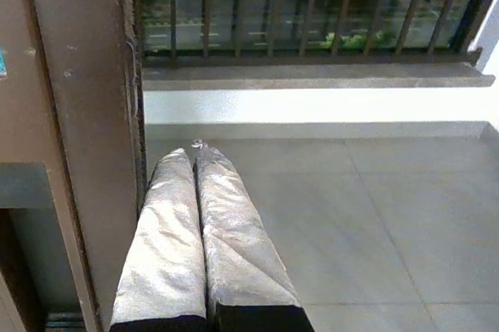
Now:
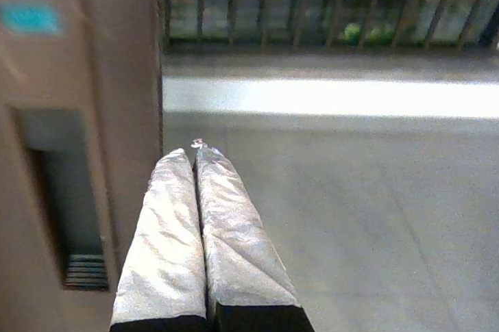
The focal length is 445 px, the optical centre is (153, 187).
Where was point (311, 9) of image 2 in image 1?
[284, 17]
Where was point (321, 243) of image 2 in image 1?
[302, 252]
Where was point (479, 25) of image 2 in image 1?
[449, 30]
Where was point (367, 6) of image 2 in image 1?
[338, 13]
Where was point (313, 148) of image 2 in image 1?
[292, 156]
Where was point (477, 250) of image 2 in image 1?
[456, 254]
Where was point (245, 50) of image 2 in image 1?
[220, 62]
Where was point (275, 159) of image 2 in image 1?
[254, 169]
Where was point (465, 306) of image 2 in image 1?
[446, 310]
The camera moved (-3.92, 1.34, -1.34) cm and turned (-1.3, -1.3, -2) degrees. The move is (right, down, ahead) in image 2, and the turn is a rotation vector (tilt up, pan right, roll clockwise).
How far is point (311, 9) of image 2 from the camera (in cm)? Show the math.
Same point in image 1: (284, 17)
Lens distortion: small
Corrected for the turn = (284, 17) rotated by (1.3, 1.3, 2) degrees = (302, 9)
Shift in x = 302 - 311 = -9 px, too small to triangulate
Depth ≈ 175.6 cm
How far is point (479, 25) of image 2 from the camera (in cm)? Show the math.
Same point in image 1: (449, 30)
Lens distortion: small
Corrected for the turn = (449, 30) rotated by (1.3, 1.3, 2) degrees = (472, 27)
Shift in x = 472 - 479 = -7 px, too small to triangulate
Depth ≈ 172.5 cm
